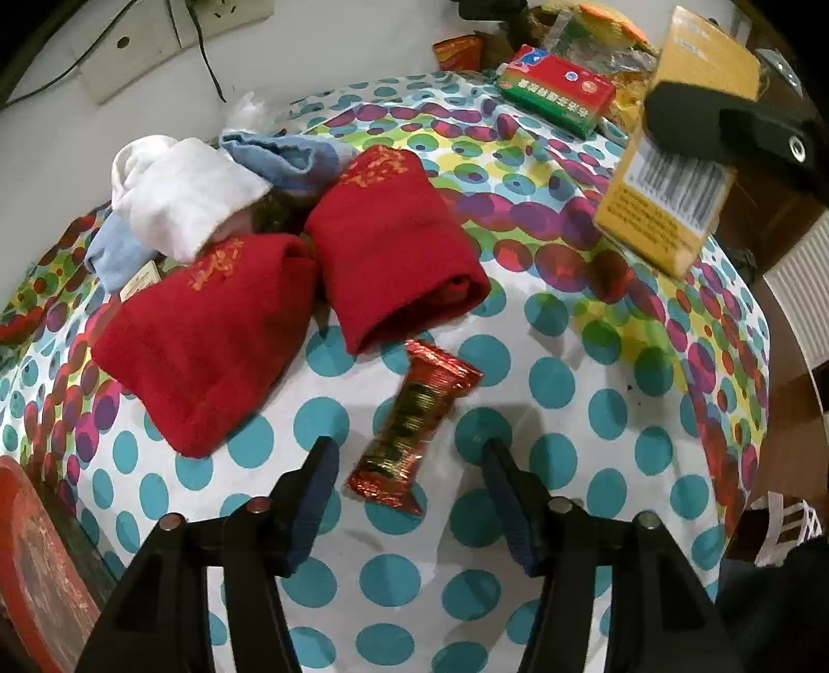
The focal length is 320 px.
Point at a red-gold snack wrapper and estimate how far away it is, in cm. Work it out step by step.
Position in the image: (415, 427)
Opposite edges: (381, 505), (446, 352)
Size in pixels = sqrt((446 - 381)^2 + (505 - 352)^2) = 166 px
Real size ≈ 6.5 cm
Depth = focal length * real size / size in pixels = 320 * 6.5 / 166 = 12.5 cm
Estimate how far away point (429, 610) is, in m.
0.096
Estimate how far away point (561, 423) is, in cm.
12.5
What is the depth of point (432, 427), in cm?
11.9
